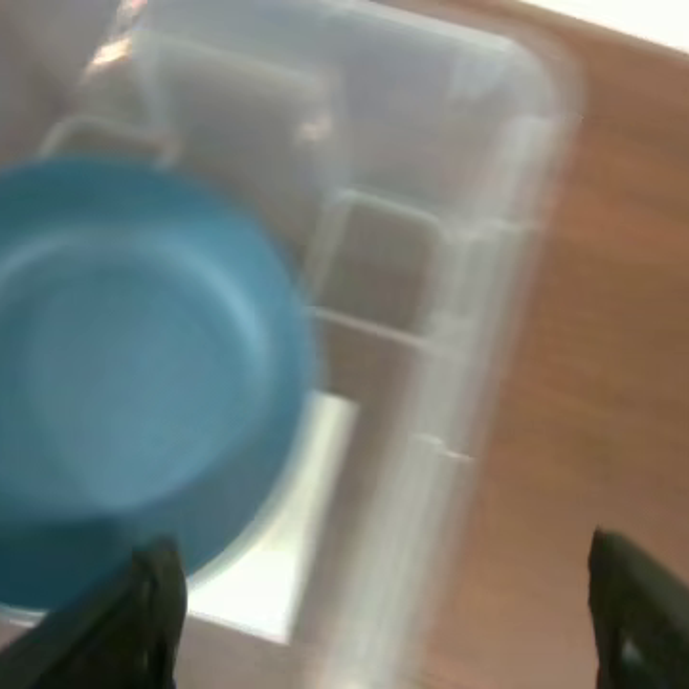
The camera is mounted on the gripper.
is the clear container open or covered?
open at the top

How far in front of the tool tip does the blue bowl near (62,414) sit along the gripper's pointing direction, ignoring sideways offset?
19 centimeters.

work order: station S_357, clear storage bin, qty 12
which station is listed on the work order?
the station listed is S_357.

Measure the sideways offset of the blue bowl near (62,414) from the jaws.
15 centimeters to the left.

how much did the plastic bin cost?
i can't tell the price from a photo.

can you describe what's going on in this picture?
a round blue dish sits in a clear plastic bin, with a flat white piece under part of it. the bin is on a brown wood-look surface, and dark gripper tips poke in at the bottom corners. the whole shot is pretty blurry.

